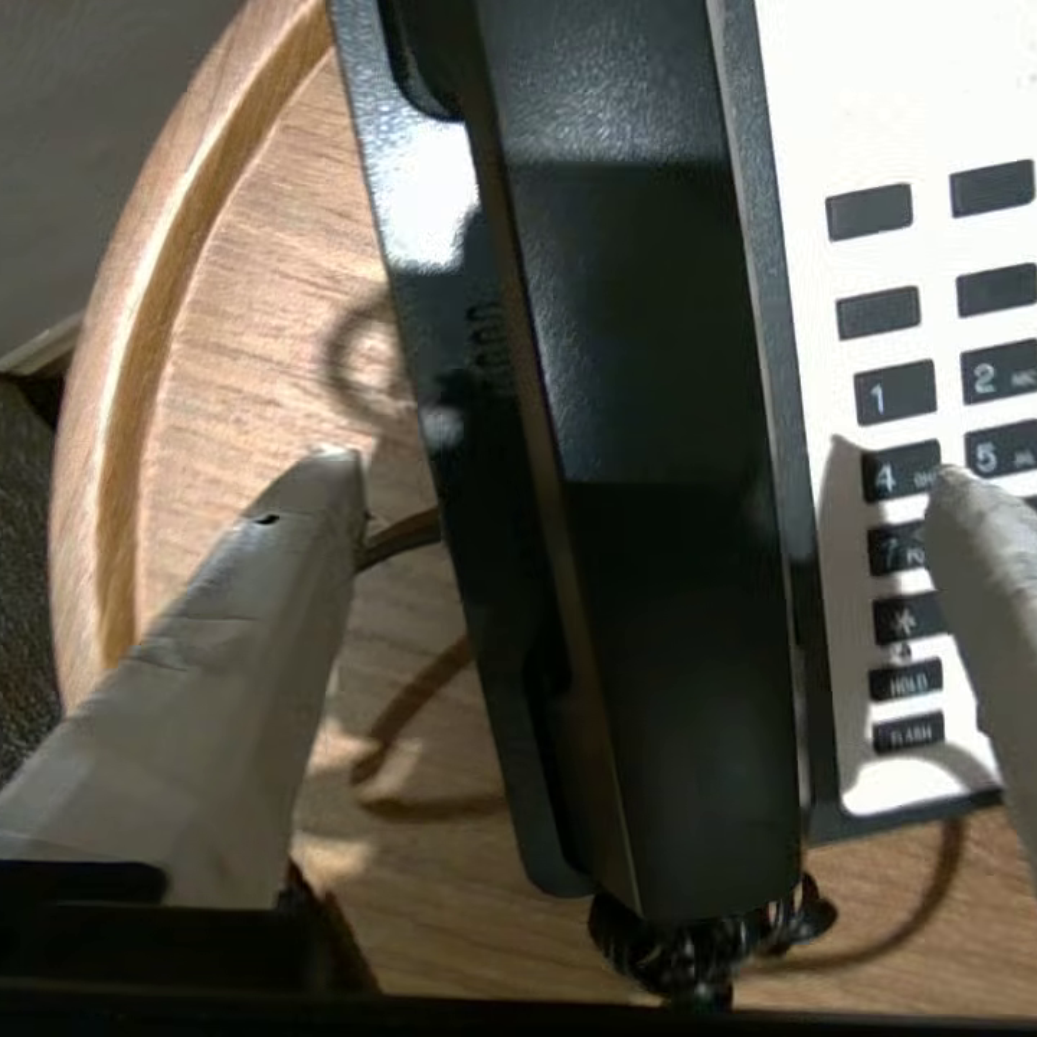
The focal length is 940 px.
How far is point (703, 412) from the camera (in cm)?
14.4
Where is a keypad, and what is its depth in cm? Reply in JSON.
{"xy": [892, 386], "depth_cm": 17.7}
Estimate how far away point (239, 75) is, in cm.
20.4
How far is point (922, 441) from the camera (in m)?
0.18
